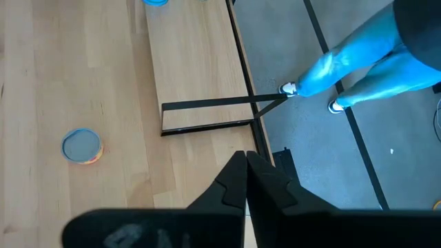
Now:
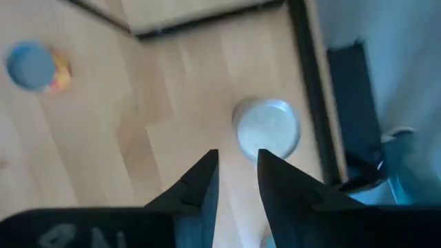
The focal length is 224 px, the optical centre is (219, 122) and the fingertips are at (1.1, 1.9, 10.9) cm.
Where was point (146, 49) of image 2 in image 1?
[163, 141]
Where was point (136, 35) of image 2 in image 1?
[162, 132]
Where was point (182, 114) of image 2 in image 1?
[182, 188]
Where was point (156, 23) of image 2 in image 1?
[179, 127]
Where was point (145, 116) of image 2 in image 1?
[154, 188]
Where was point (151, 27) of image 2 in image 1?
[175, 128]
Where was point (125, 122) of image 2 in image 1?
[138, 192]
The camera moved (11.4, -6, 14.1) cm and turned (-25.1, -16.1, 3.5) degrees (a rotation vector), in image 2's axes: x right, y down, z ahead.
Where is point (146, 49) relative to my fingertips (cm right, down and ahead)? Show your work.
In image 1: (163, 141)
Lens distortion: small
Corrected for the turn = (163, 141) rotated by (25.1, 16.1, -3.5) degrees = (225, 41)
Disparity in x = 225 - 146 = 79 px
Pixels from centre = 225 - 219 = 6 px
Depth = (focal length × move right - pixels from centre × move ahead) / disparity = (224 × 11.4 - 6 × 14.1) / 79 = (2553.6 - 84.6) / 79 = 2469 / 79 = 31.3 cm
Right of the camera ≈ -10.2 cm
Down from the camera ≈ -10.4 cm
From the fingertips = (right, down, depth) - fingertips = (-10.2, -10.4, 31.3) - (1.1, 1.9, 10.9) = (-11.3, -12.3, 20.4) cm
Is that point where the fingertips would close? no
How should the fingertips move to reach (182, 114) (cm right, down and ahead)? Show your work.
In image 1: (182, 188)
Lens distortion: small
Corrected for the turn = (182, 188) rotated by (25.1, 16.1, -3.5) degrees = (247, 87)
Disparity in x = 247 - 182 = 65 px
Pixels from centre = 247 - 219 = 28 px
Depth = (focal length × move right - pixels from centre × move ahead) / disparity = (224 × 11.4 - 28 × 14.1) / 65 = (2553.6 - 394.8) / 65 = 2158.8 / 65 = 33.2 cm
Right of the camera = (x - centre x) × depth / focal length = (182 - 219) × 33.2 / 224 = -5.5 cm
Down from the camera = (y - centre y) × depth / focal length = (114 - 122) × 33.2 / 224 = -1.2 cm
From the fingertips = (right, down, depth) - fingertips = (-5.5, -1.2, 33.2) - (1.1, 1.9, 10.9) = (-6.6, -3.1, 22.3) cm
Is that point where the fingertips would close? no
